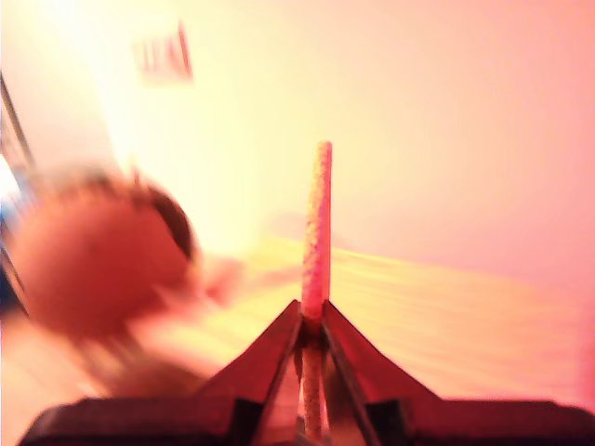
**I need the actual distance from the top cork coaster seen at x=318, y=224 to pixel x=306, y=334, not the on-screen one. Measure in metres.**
0.04 metres

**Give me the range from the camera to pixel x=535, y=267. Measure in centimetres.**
63 centimetres

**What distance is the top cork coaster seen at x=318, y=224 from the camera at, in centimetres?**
15 centimetres

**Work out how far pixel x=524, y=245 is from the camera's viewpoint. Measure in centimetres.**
63 centimetres

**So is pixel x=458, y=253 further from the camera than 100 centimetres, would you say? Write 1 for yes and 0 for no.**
0

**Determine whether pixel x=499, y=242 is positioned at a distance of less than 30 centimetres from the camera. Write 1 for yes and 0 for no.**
0

